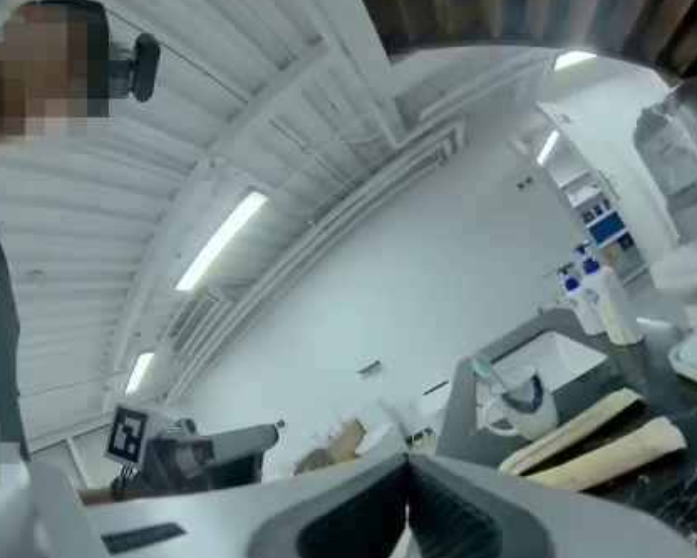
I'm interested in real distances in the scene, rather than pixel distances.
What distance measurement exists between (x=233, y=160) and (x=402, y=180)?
1724mm

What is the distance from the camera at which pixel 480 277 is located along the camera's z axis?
7.970 ft

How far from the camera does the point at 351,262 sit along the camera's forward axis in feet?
10.095

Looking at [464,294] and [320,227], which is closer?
[464,294]

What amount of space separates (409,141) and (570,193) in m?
2.017

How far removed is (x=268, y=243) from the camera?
309.3cm

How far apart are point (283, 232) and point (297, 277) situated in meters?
0.601

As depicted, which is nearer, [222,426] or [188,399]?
[222,426]

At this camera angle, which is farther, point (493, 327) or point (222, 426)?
point (222, 426)

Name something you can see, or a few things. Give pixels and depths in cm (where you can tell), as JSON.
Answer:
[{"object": "cup", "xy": [523, 397], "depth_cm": 24.2}, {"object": "toothbrush", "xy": [485, 377]}]

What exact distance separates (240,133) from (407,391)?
2.824 m

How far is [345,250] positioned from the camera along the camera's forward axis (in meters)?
3.123

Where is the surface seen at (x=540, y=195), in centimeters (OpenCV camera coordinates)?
(199.7, -101.0, 223.5)

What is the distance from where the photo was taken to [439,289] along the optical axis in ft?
8.534

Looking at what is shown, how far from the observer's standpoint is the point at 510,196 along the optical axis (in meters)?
2.378

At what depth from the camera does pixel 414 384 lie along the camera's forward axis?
2606 millimetres

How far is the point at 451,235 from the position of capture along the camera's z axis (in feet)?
8.551

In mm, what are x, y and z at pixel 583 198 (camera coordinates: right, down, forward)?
(2721, -1131, 2225)
